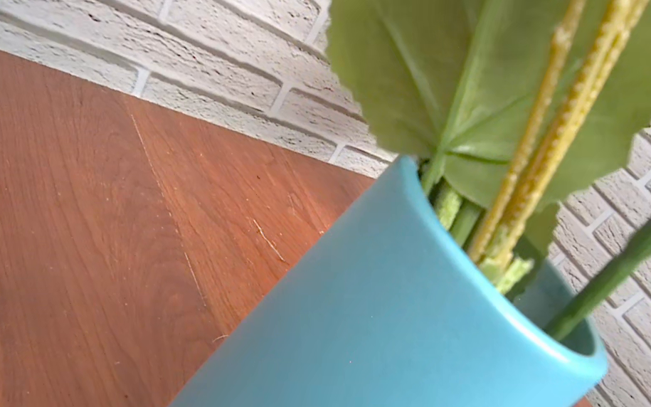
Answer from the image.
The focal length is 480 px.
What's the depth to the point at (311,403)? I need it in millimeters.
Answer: 111 mm
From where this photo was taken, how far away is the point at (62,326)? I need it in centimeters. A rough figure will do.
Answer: 28 cm
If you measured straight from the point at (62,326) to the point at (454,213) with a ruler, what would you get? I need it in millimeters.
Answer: 254 mm
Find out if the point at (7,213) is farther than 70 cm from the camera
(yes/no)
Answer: no
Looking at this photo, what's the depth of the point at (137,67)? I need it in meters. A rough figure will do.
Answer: 0.54 m
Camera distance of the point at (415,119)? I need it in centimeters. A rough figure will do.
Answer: 12 cm
